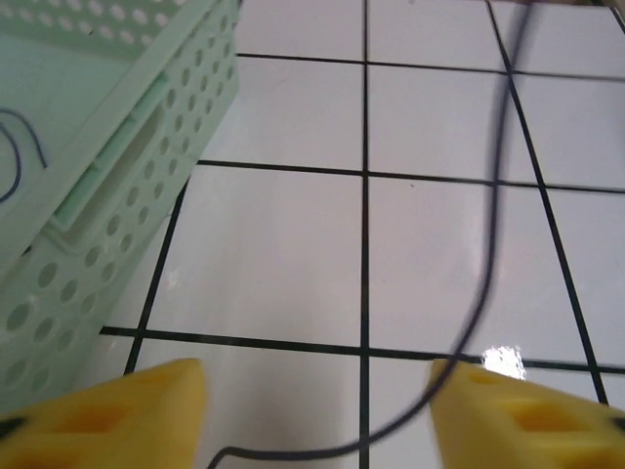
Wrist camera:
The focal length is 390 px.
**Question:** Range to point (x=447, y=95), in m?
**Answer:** 0.255 m

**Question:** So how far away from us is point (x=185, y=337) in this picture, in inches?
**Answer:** 6.7 in

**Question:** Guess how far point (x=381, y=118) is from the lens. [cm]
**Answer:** 24.2 cm

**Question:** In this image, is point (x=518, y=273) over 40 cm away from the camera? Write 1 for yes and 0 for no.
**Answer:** 0

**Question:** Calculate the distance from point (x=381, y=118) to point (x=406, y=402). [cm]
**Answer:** 16.5 cm

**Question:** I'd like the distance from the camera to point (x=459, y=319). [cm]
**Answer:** 17.7 cm

